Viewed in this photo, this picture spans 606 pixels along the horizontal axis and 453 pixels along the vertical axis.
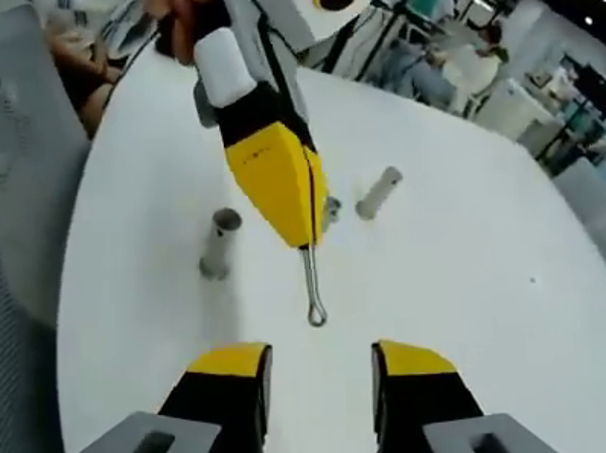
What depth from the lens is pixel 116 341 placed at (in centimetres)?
18.4

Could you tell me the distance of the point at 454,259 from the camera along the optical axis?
372 millimetres

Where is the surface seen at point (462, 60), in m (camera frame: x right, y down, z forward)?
(1.167, -1.207, 1.930)

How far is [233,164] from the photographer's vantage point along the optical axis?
12.1 cm

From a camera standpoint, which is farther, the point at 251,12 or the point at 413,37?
the point at 413,37

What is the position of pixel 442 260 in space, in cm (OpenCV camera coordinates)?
(16.7, 4.3, 36.2)

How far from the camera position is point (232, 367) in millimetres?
91

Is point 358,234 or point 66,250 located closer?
point 66,250

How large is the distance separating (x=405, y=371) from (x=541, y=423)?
34.9 centimetres

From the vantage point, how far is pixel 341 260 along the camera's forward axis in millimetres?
306

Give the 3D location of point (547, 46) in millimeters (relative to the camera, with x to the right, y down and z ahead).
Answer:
(3911, -2807, 3437)

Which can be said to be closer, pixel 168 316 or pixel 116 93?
pixel 168 316

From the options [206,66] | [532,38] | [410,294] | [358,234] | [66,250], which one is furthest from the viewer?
[532,38]

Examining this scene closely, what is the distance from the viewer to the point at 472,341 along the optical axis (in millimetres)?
298

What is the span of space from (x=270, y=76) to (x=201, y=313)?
0.561ft

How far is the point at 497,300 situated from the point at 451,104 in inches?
78.05

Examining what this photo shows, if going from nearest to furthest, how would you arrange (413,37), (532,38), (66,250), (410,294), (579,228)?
(66,250) → (410,294) → (579,228) → (413,37) → (532,38)

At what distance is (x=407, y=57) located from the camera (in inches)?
73.08

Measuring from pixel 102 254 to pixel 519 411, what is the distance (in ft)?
1.42

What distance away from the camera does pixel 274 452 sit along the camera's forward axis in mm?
177

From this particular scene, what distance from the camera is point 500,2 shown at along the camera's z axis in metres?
3.66

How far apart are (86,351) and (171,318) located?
0.07 meters

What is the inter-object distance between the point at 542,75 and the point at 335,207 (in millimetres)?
5387
